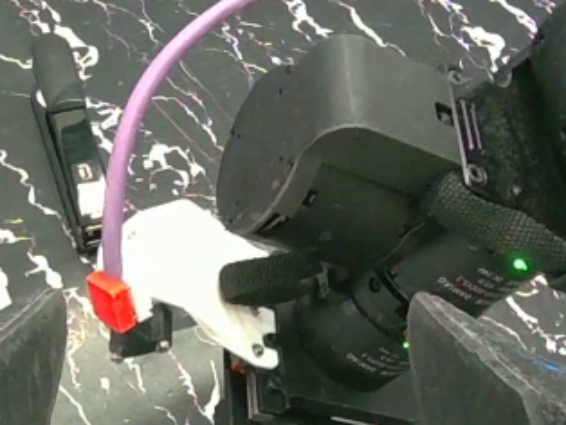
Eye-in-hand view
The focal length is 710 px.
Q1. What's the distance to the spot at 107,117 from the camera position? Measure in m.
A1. About 0.519 m.

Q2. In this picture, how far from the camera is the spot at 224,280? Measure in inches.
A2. About 11.1 in.

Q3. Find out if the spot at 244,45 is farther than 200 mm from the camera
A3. Yes.

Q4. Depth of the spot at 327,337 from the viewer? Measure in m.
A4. About 0.283 m.

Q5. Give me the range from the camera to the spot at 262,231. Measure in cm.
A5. About 21.7 cm.

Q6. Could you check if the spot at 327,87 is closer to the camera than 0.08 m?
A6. No.

